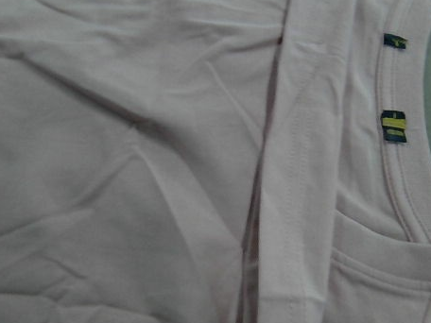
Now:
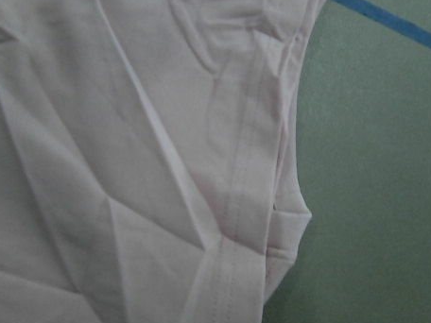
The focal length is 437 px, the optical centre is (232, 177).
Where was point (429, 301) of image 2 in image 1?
out of view
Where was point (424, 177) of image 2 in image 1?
out of view
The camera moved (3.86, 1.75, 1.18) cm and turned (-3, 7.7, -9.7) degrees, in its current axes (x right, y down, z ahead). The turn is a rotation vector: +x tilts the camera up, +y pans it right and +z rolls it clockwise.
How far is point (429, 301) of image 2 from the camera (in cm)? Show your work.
In image 1: out of view, so can't triangulate
Depth by eye ≈ 21.0 cm
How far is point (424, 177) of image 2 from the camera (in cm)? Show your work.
In image 1: out of view, so can't triangulate
Depth by eye ≈ 22.7 cm
